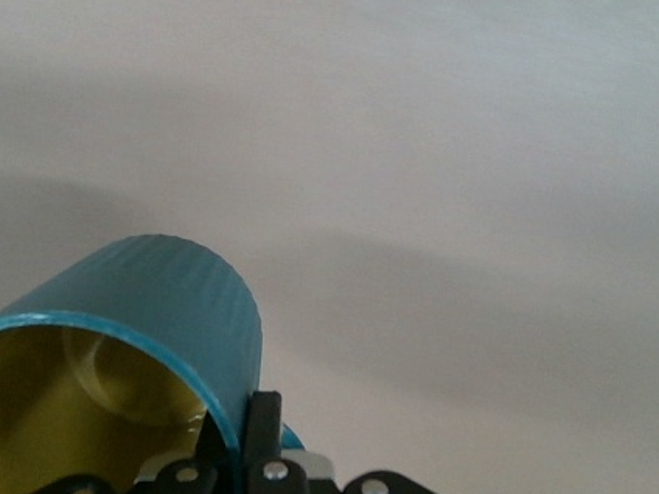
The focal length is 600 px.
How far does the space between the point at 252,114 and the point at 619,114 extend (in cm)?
19.2

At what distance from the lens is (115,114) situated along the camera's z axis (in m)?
0.305

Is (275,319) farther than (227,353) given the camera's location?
Yes

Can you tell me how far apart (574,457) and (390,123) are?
0.235m

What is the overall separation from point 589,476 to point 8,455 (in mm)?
342

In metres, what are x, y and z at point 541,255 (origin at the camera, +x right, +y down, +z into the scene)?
(0.117, 0.004, 0.343)

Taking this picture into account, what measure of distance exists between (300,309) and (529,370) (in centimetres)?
13.9

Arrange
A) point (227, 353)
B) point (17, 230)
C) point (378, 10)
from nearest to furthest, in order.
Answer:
point (227, 353), point (378, 10), point (17, 230)

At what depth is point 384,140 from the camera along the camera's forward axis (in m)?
0.319

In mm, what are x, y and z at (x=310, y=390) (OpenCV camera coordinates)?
(-12, 84, 362)

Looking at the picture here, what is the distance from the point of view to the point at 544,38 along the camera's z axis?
0.307m

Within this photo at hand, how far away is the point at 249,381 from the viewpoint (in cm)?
16.5

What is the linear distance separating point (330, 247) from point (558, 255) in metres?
0.127

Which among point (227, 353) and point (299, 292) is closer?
point (227, 353)

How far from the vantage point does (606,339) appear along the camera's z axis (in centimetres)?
36.1

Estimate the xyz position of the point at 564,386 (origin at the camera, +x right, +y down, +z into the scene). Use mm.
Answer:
(138, 81, 369)

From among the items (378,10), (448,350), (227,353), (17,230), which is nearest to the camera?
(227,353)

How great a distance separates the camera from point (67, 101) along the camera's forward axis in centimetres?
30.2

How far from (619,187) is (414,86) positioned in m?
0.125

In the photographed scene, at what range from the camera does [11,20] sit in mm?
286

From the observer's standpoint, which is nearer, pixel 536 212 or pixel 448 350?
pixel 536 212

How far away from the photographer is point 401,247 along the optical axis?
13.30 inches

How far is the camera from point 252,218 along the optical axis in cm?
32.8
